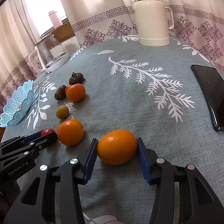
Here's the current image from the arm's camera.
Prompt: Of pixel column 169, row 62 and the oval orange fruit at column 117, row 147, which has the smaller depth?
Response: The nearer one is the oval orange fruit at column 117, row 147.

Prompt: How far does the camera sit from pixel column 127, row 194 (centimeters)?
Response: The depth is 8.6 centimeters.

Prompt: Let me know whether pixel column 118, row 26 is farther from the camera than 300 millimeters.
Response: Yes

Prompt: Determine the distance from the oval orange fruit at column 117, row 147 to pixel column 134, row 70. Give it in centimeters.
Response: I get 18.4 centimeters.

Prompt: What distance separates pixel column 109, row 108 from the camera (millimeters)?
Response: Approximately 174 millimeters.

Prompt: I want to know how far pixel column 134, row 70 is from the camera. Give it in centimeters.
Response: It's 22.2 centimeters away.

